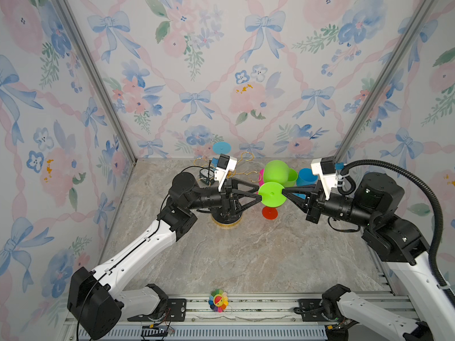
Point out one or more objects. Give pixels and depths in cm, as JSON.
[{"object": "rainbow flower toy", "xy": [218, 301], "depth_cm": 76.6}]
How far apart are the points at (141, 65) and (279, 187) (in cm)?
75.9
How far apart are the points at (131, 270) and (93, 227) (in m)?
0.622
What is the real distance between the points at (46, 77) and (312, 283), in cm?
114.7
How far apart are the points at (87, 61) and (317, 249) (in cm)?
119.9
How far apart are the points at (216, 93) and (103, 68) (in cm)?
47.5
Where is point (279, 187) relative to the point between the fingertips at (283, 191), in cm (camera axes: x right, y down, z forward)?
-1.1, -0.9, -0.3
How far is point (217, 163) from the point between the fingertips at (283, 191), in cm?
18.6
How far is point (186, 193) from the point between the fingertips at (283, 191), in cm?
24.7
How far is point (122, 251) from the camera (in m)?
0.459
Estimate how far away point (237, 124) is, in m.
1.093
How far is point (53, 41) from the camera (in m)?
0.683
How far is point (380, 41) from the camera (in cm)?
80.0
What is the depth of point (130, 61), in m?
0.860
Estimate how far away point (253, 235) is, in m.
0.946
